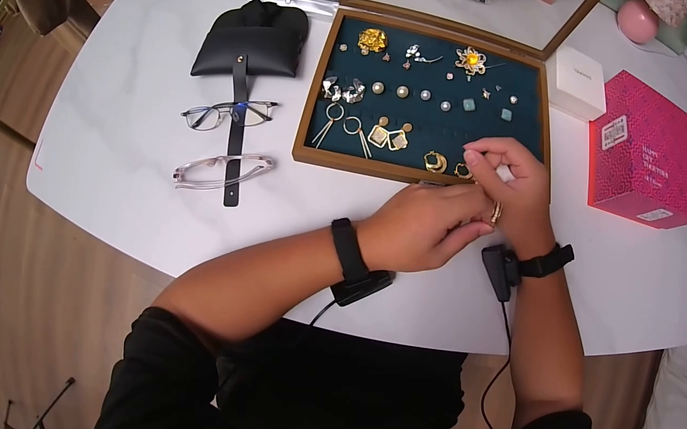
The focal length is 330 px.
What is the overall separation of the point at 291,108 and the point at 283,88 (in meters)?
0.033

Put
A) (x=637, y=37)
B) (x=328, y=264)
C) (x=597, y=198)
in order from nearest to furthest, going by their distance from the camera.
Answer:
(x=328, y=264) → (x=597, y=198) → (x=637, y=37)

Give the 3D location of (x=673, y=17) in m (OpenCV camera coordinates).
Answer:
(0.674, -0.402, 0.329)

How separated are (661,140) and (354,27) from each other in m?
0.520

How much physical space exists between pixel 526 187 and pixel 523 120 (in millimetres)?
166

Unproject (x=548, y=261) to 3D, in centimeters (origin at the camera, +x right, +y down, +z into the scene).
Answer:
(22.9, 6.1, 32.4)

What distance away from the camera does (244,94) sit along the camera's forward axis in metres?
0.424

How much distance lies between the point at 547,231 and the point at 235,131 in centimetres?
41.5

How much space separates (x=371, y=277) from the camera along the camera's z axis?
35.6cm

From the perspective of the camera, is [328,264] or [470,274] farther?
[470,274]

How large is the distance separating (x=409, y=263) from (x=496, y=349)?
7.56 inches

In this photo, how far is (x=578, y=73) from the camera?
0.399 meters

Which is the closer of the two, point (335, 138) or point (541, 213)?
point (541, 213)

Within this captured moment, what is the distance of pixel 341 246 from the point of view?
13.19 inches

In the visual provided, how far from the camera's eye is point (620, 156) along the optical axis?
0.348m

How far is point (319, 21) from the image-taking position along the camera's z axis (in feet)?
1.499

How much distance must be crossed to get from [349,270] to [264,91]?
0.271 meters

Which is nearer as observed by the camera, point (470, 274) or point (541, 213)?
point (541, 213)

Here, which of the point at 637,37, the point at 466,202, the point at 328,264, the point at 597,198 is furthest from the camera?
the point at 637,37

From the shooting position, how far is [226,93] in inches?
16.61

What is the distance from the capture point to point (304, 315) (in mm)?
397

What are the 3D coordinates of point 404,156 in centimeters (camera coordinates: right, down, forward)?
(7.7, -7.3, 41.2)

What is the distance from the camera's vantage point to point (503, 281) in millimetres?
360
